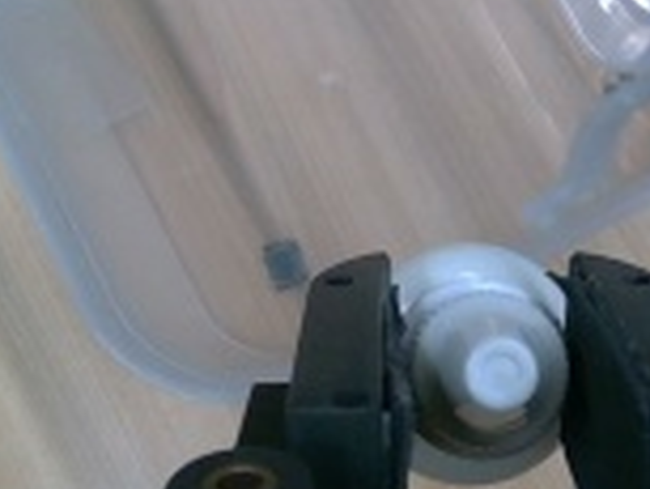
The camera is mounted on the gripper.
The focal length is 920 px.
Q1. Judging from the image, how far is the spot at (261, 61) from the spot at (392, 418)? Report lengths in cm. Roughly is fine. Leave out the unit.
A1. 22

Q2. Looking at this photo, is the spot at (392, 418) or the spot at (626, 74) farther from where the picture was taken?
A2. spot at (626, 74)

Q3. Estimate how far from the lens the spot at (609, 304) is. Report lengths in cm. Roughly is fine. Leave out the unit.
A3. 9

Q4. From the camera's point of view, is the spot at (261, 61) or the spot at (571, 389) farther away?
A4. spot at (261, 61)

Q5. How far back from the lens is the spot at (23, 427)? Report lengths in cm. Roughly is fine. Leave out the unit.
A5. 28

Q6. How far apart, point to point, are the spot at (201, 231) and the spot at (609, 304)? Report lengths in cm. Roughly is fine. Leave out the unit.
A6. 21

